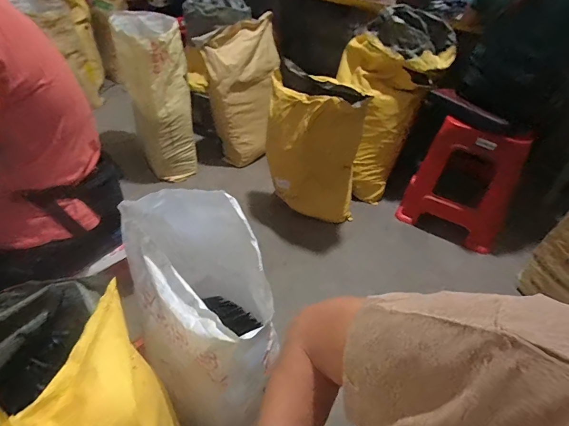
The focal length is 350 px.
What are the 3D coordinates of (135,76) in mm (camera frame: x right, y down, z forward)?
(-595, -548, 1410)

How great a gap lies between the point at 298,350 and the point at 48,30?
2.144m

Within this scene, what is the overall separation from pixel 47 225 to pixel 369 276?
3.912 ft

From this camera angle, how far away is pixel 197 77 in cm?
186.3

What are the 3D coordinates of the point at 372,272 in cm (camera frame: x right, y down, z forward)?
(37.5, 25.4, 149.5)

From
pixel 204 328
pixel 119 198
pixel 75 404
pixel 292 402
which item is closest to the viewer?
pixel 292 402

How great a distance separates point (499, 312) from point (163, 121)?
5.033 ft

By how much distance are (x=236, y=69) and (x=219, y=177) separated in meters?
0.532

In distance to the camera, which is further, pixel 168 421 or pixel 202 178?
pixel 202 178

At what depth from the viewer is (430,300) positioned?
221 mm

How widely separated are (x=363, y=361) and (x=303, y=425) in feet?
0.358

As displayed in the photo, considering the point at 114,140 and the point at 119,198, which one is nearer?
the point at 119,198

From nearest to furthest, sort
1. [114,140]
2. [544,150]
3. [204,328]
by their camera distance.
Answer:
[204,328] → [544,150] → [114,140]

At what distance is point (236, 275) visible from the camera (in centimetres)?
90.9

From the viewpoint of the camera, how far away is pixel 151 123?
59.84 inches

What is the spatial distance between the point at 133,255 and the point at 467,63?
132.5 cm

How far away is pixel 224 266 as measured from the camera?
888mm

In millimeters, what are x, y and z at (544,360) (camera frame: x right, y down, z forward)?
(106, 60, 144)

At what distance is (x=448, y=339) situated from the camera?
18.3cm

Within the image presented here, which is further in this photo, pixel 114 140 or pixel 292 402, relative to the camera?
pixel 114 140

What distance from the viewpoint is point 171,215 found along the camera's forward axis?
781mm

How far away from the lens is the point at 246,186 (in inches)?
69.86

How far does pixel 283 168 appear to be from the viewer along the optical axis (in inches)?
55.75
